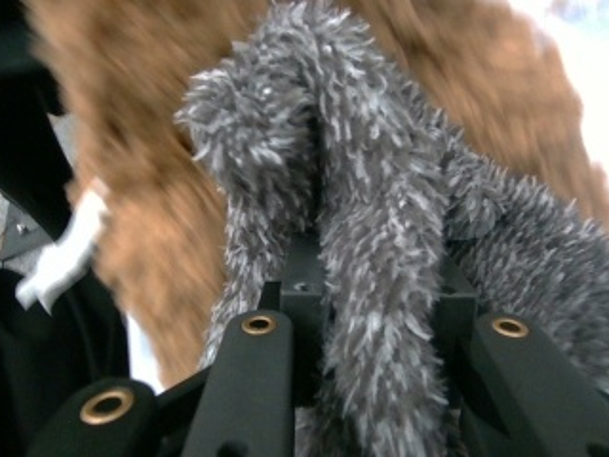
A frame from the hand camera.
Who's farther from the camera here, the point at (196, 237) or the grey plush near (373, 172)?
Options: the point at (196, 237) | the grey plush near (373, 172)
the point at (196, 237)
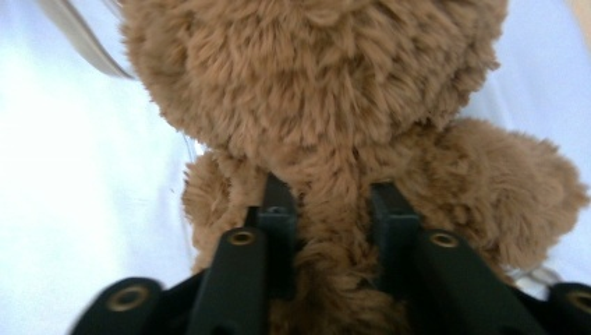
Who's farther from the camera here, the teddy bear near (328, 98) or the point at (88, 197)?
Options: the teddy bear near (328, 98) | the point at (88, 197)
the point at (88, 197)
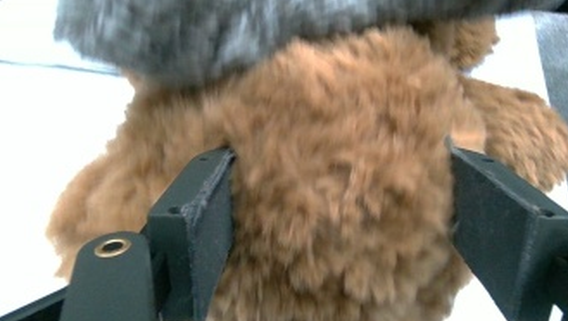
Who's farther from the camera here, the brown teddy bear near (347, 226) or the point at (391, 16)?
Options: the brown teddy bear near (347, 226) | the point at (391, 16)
the point at (391, 16)
